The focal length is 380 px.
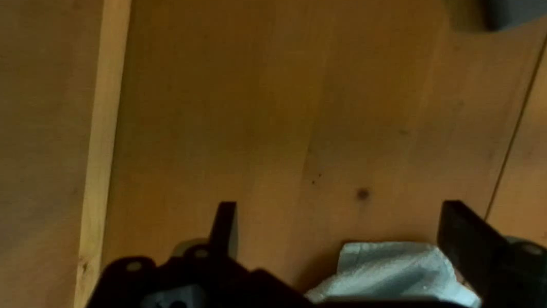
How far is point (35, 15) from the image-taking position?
0.600ft

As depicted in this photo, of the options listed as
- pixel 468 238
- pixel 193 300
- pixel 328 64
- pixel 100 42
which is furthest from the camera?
pixel 328 64

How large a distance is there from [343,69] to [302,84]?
0.03 m

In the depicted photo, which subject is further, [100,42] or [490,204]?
[490,204]

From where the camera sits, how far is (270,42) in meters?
0.29

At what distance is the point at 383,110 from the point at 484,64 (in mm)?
81

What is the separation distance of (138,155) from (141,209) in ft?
0.15

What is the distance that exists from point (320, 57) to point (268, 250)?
163mm

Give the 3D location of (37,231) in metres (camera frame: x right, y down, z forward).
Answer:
(-0.135, 0.044, 0.215)

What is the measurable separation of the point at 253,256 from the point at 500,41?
0.26 m

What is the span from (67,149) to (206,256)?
16.4 centimetres

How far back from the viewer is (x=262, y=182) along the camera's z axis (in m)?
0.31

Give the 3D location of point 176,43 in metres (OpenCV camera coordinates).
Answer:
(-0.073, -0.083, 0.286)

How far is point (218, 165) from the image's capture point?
304 millimetres

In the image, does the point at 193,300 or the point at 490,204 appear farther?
the point at 490,204

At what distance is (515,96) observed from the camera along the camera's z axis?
0.963 ft

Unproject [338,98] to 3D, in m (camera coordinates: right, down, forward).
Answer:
(0.050, -0.043, 0.294)

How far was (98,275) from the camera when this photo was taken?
31.1 cm

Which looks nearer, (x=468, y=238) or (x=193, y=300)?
(x=193, y=300)

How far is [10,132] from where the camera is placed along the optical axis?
0.591ft

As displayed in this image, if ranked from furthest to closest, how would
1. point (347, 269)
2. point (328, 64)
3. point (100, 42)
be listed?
point (347, 269) → point (328, 64) → point (100, 42)

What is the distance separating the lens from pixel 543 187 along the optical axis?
30.6 centimetres

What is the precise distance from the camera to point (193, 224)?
1.026 ft
